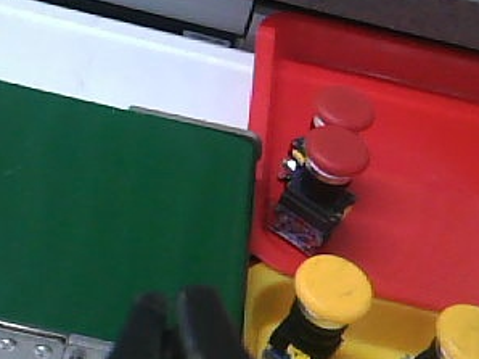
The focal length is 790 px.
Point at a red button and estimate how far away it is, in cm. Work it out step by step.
Location: (341, 107)
Edges: (316, 102), (373, 112)
Apparent span = √((373 - 316)² + (112 - 102)²) = 58 px
Actual span ≈ 3.4 cm
Depth = focal length · actual span / apparent span = 790 · 3.4 / 58 = 46.3 cm
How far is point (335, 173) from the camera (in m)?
0.438
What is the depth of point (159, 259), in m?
0.380
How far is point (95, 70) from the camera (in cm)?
57.6
